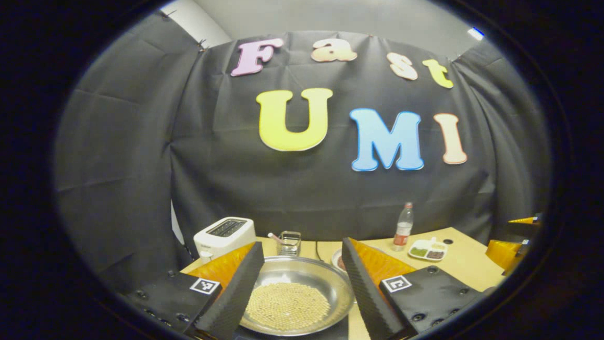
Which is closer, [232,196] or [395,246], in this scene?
[395,246]

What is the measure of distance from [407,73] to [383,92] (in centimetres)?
28.7

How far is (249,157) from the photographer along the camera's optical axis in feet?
2.375

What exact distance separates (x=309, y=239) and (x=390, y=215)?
40.4 cm

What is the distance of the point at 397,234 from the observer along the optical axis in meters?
0.548

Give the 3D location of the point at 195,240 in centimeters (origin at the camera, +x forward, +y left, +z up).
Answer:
(35.1, 29.1, -21.9)

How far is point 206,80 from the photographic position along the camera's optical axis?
77.3 centimetres

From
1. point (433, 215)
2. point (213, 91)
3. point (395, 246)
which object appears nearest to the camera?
point (395, 246)

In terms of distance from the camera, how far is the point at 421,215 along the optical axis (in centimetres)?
65.7

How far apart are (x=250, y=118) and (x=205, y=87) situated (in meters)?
0.444

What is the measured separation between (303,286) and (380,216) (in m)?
0.518

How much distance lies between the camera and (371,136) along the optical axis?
2.298 ft

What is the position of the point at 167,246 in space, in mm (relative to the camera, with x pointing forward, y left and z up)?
(567, 707, -458)

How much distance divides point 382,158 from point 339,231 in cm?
42.2

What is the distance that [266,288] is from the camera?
1.037 ft

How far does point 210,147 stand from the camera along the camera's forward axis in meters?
0.737

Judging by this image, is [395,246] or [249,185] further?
[249,185]

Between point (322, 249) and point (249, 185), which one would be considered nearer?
point (322, 249)

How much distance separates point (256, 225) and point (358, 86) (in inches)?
36.10

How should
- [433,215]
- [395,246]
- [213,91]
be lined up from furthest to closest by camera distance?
[213,91], [433,215], [395,246]

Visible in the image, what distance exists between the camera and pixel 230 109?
0.743 m

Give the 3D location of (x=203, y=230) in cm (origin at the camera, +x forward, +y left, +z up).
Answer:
(41.6, 30.2, -21.2)

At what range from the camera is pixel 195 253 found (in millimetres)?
728
